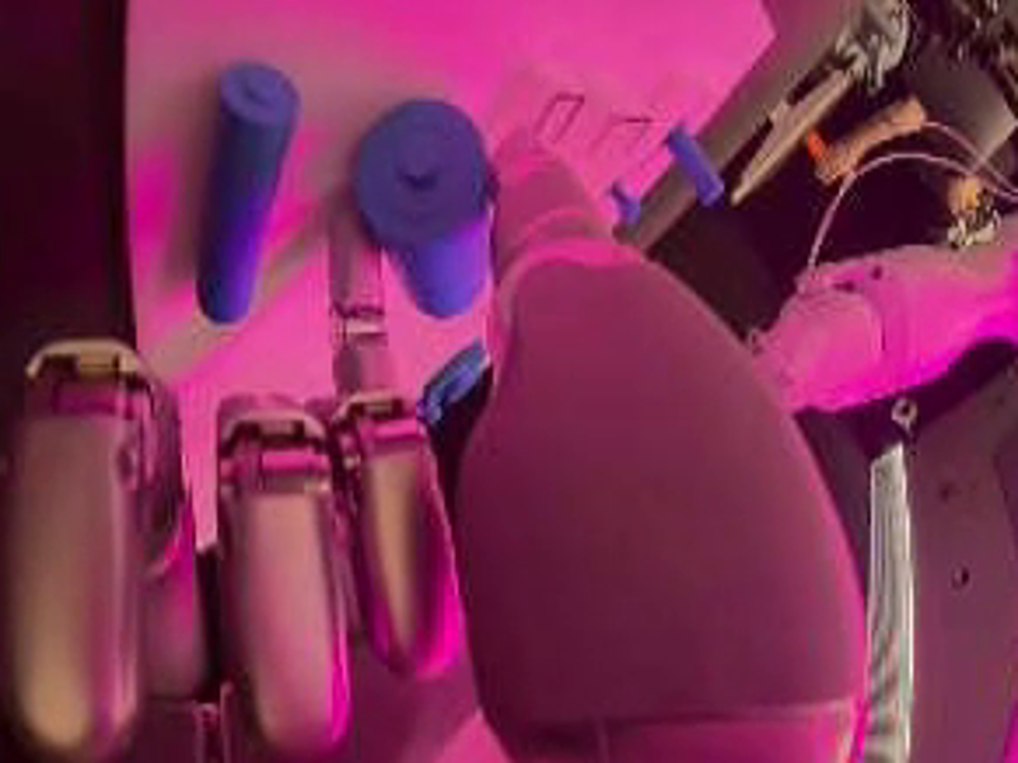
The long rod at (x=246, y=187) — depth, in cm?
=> 7.9 centimetres.
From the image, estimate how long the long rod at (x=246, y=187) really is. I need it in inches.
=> 1.9 inches.
